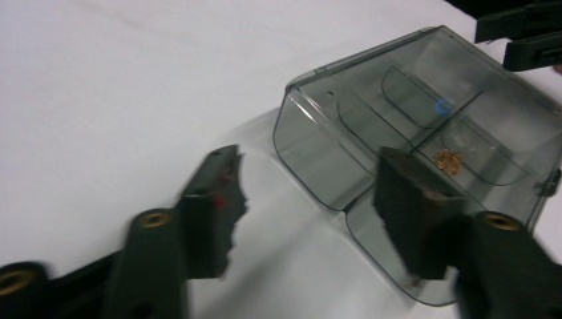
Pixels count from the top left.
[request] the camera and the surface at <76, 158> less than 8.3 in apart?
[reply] Yes.
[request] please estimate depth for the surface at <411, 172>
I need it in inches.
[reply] 3
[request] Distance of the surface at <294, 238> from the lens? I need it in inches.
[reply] 6
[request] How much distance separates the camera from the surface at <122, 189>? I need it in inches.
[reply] 6
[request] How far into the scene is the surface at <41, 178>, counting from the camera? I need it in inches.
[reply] 5
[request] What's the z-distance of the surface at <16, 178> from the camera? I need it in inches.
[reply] 5
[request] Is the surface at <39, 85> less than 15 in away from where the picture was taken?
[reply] Yes.
